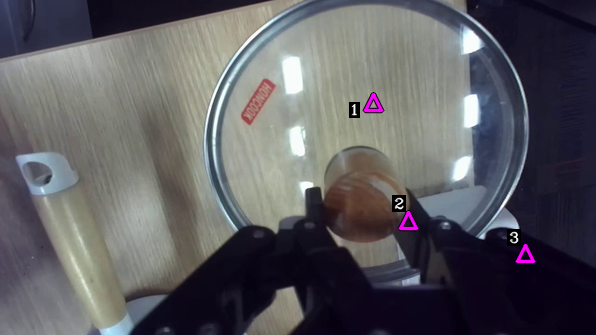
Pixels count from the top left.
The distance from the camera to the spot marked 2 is 0.147 meters.
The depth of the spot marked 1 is 0.280 meters.
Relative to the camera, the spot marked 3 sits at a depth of 0.110 meters.
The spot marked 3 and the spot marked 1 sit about 0.189 meters from each other.
